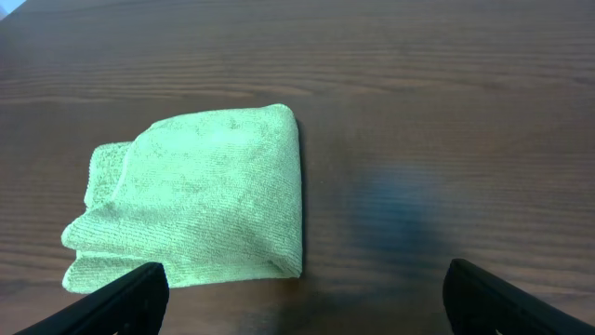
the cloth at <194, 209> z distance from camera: 0.19 m
